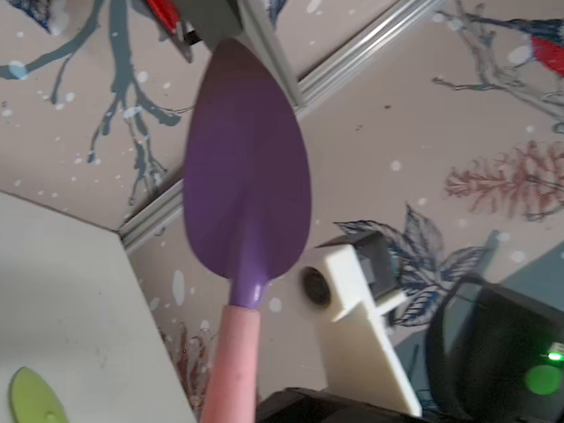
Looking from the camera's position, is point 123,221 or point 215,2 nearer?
point 215,2

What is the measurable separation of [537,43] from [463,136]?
15.6cm

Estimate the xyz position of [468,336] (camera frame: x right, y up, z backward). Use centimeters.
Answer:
(9.2, -6.1, -25.1)

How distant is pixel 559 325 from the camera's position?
9.18 inches

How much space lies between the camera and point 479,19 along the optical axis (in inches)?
31.81

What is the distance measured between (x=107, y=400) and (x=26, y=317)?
0.147m

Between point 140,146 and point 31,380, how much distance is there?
1.466ft

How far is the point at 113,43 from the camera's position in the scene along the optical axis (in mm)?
584

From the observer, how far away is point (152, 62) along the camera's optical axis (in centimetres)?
65.2

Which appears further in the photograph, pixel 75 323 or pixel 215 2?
pixel 75 323

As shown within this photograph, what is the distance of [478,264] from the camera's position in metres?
0.735

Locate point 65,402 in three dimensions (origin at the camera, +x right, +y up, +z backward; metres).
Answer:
(-0.249, -0.207, -0.461)

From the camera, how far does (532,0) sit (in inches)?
31.26

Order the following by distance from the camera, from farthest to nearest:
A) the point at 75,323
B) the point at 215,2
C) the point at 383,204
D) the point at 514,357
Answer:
the point at 383,204
the point at 75,323
the point at 215,2
the point at 514,357

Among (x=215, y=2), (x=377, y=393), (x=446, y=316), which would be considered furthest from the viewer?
(x=215, y=2)

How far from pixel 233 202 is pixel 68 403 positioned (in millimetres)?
421

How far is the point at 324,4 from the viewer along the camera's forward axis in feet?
2.403

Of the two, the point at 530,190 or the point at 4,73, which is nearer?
the point at 4,73

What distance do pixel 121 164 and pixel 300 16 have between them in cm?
37.3

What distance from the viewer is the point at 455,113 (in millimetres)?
788

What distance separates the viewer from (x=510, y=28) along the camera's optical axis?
794 millimetres

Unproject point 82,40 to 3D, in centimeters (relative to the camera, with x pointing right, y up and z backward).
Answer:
(-25.9, 20.7, -54.9)

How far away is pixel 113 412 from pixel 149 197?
467mm
